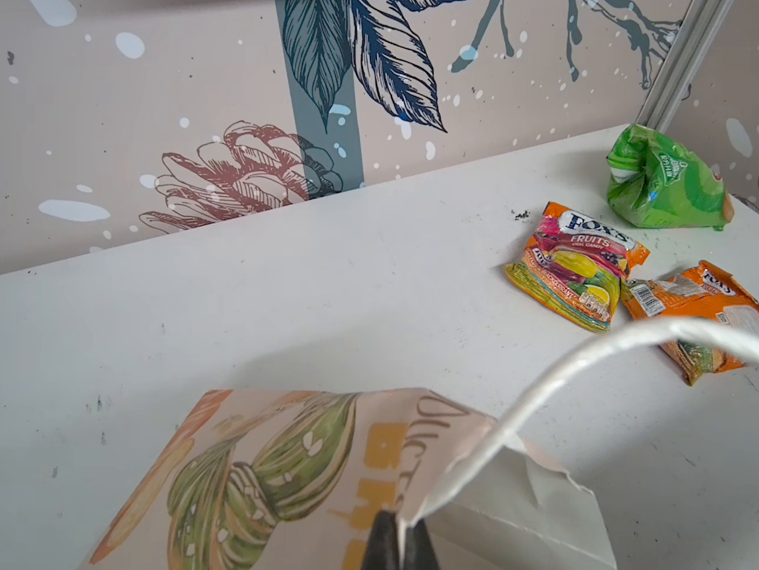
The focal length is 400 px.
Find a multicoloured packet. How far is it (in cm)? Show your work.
Position in the image: (578, 260)
Edges: (529, 240), (619, 289)
Size in pixels = sqrt((619 - 529)**2 + (289 - 240)**2) = 102 px
Real size ~ 11.4 cm
Depth = focal length * real size / size in pixels = 400 * 11.4 / 102 = 44.7 cm
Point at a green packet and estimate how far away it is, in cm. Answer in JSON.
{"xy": [666, 191], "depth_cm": 50.5}
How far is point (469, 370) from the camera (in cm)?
41.9
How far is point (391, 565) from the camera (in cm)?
7.6
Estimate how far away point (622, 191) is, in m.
0.55
